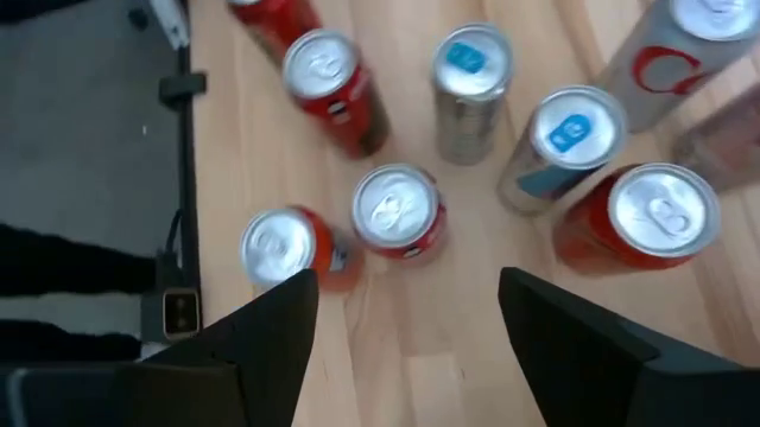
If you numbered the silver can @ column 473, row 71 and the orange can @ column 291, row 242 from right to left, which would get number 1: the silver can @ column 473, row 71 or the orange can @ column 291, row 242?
The silver can
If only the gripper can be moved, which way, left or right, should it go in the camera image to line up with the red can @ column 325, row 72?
Left
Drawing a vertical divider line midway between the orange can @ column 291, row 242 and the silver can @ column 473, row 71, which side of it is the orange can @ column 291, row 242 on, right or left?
Left
